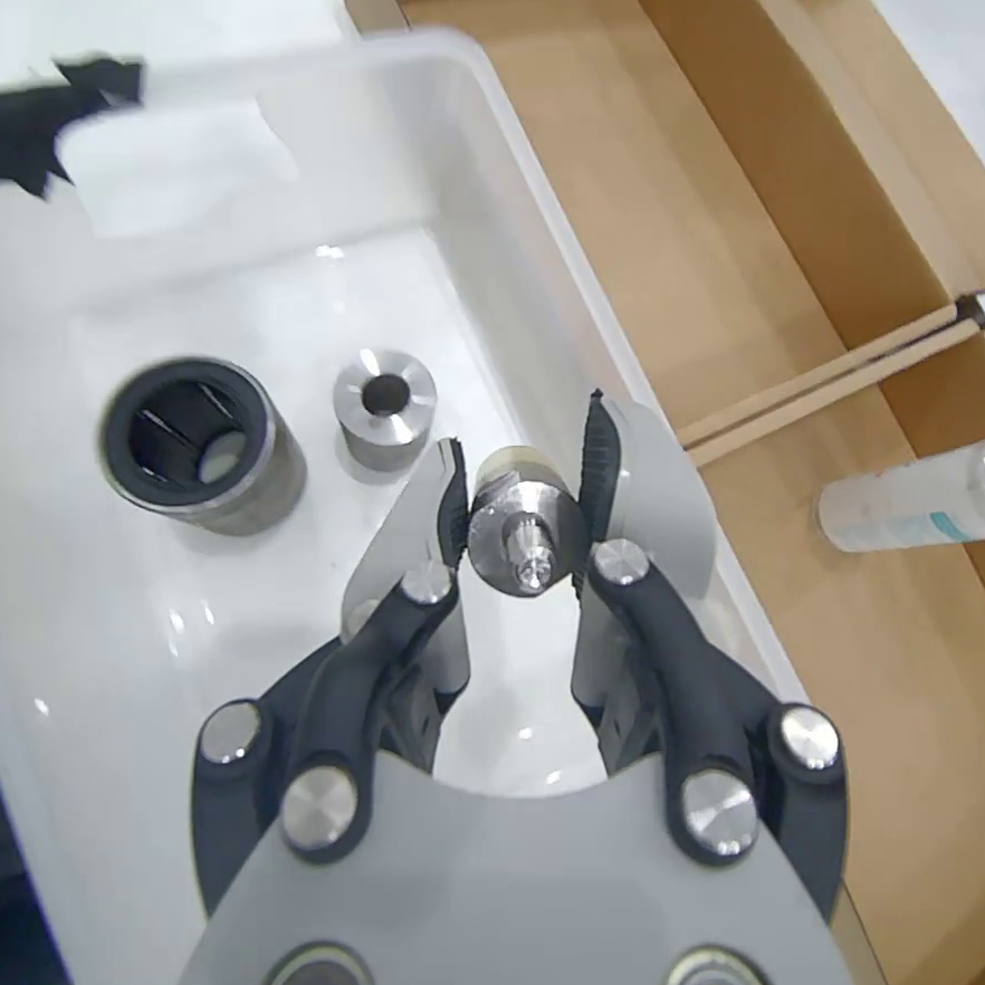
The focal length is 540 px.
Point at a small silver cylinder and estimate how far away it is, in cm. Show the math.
Location: (385, 395)
Edge pixels: (334, 409), (434, 409)
Size in pixels = 434 - 334 = 100 px
Real size ≈ 3.6 cm
Distance = focal length · real size / size in pixels = 540 · 3.6 / 100 = 19.4 cm
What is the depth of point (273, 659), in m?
0.214
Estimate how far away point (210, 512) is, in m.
0.164
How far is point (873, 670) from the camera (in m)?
0.276
